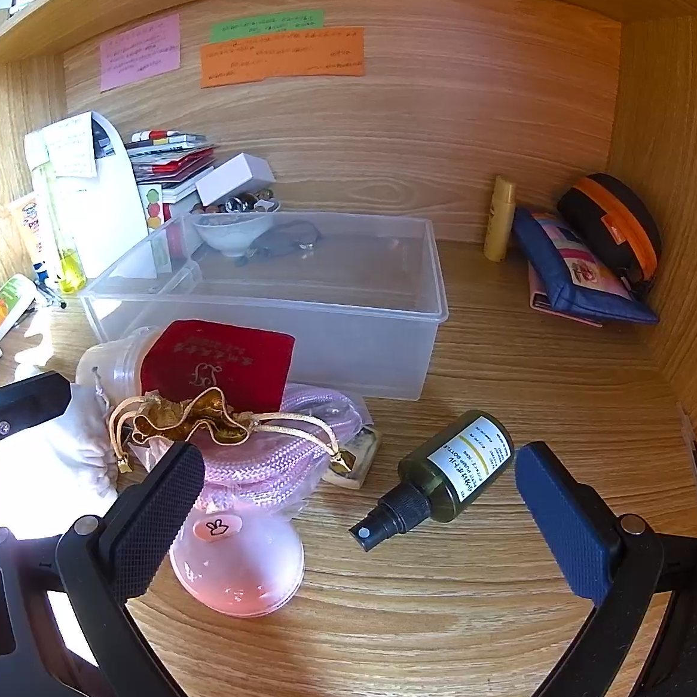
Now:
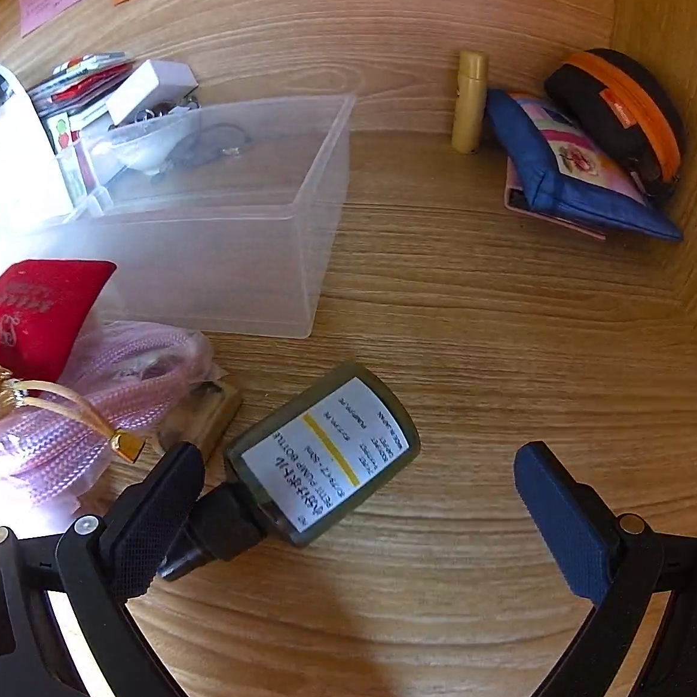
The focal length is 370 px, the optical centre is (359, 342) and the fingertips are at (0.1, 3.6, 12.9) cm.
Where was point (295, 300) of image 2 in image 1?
[419, 373]
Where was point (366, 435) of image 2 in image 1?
[492, 445]
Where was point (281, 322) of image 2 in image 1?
[399, 389]
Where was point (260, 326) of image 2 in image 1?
[382, 391]
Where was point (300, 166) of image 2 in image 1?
[375, 269]
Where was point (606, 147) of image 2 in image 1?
[604, 259]
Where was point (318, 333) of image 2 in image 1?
[425, 397]
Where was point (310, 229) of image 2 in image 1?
[431, 327]
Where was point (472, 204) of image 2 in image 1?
[508, 305]
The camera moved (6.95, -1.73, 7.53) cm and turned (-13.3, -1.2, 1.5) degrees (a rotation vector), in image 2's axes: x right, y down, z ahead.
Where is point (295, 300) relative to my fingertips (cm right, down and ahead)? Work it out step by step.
Same point in image 1: (419, 373)
Lens distortion: small
Without the rotation = (419, 373) rotated by (13.3, 1.2, -1.5) degrees = (427, 285)
Shift in x = 427 − 295 = 132 px
Pixels from centre = 427 − 359 = 68 px
Depth = (focal length × move right − pixels from centre × move ahead) ÷ shift = (370 × 6.95 − 68 × 7.53) ÷ 132 = (2571.5 − 512.04) ÷ 132 = 2059.46 ÷ 132 = 15.6 cm
Right of the camera = (x − centre x) × depth ÷ focal length = (295 − 359) × 15.6 ÷ 370 = -2.7 cm
Down from the camera = (y − centre y) × depth ÷ focal length = (300 − 342) × 15.6 ÷ 370 = -1.8 cm
Offset = (right, down, depth) − fingertips = (-2.7, -1.8, 15.6) − (0.1, 3.6, 12.9) = (-2.8, -5.4, 2.7) cm
Is that point where the fingertips would close? no
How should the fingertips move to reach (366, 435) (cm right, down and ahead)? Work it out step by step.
Same point in image 1: (492, 445)
Lens distortion: too large to triangulate
Depth by eye ≈ 10.1 cm
Right of the camera = (x − centre x) × depth ÷ focal length = (366 − 359) × 10.1 ÷ 370 = 0.2 cm
Down from the camera = (y − centre y) × depth ÷ focal length = (435 − 342) × 10.1 ÷ 370 = 2.5 cm
Offset = (right, down, depth) − fingertips = (0.2, 2.5, 10.1) − (0.1, 3.6, 12.9) = (0.1, -1.1, -2.8) cm
Is that point where the fingertips would close? maybe
